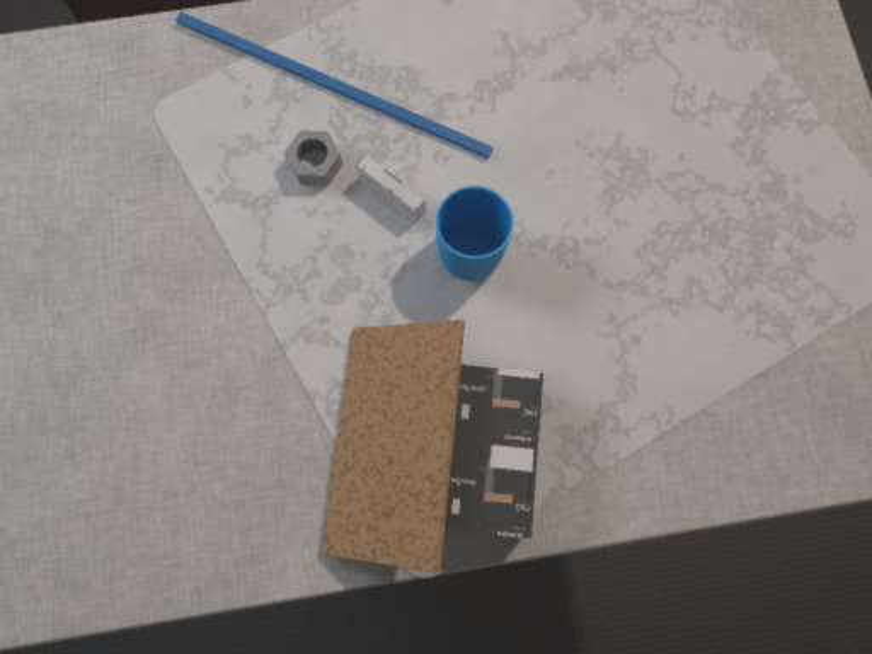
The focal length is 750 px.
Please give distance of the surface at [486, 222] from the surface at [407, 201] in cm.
6.4
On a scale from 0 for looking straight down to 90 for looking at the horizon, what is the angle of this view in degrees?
14
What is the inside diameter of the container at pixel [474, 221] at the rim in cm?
5.2
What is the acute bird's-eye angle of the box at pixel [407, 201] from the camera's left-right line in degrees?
40
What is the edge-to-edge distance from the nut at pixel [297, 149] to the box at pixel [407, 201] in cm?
1.9
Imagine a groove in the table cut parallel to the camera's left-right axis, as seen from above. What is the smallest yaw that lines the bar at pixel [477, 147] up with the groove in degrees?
26
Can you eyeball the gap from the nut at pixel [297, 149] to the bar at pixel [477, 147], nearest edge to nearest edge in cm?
4.3
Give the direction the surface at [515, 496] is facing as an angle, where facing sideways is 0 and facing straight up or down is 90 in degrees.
90
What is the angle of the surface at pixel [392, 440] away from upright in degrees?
54
